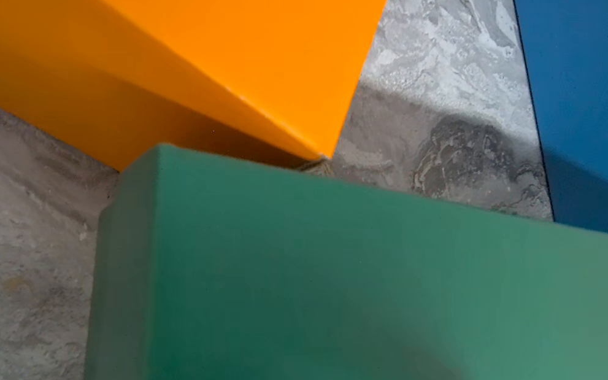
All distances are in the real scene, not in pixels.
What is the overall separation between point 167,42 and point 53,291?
0.385ft

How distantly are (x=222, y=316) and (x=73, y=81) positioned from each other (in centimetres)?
7.9

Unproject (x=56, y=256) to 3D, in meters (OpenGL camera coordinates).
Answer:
(-0.096, -0.024, -0.157)

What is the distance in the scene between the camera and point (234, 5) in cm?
9.3

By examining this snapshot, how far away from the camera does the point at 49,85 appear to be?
0.397 feet

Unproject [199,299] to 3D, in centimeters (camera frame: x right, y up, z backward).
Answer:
(-2.0, -2.0, -7.8)

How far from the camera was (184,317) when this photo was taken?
7.6cm

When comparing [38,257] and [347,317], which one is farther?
[38,257]

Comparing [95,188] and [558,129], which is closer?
[95,188]

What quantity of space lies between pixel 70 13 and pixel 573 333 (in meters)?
0.155

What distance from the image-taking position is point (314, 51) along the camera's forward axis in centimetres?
10.3

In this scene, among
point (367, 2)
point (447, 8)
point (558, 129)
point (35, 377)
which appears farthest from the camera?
point (558, 129)

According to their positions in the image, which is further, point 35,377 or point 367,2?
point 35,377

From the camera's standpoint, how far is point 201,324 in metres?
0.077

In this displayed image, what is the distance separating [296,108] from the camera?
0.099 m

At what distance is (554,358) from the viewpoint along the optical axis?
11.8cm

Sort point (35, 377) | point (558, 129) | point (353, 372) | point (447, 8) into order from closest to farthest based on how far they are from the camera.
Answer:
1. point (353, 372)
2. point (35, 377)
3. point (447, 8)
4. point (558, 129)

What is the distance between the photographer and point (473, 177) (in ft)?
0.962

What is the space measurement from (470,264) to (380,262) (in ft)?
0.095

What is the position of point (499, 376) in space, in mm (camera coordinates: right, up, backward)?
(51, -46, -107)

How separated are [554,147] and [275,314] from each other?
0.330m

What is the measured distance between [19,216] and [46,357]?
0.051 metres

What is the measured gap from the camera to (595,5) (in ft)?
0.968
